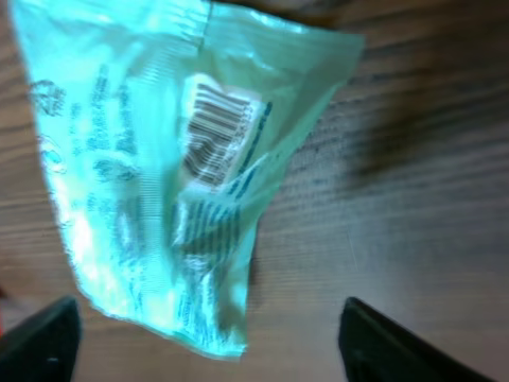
Relative to the gripper's current aim, how far over and up or down is the package located at x=183, y=86?
(A) left by 0.2 inches and down by 2.3 inches
(B) left by 0.2 inches and up by 2.3 inches
Answer:
(B)
What is the depth gap between the gripper fingertips and the package located at x=183, y=86, along the approach direction only?
(A) 0.5 inches
(B) 1.1 inches
Answer:
(A)
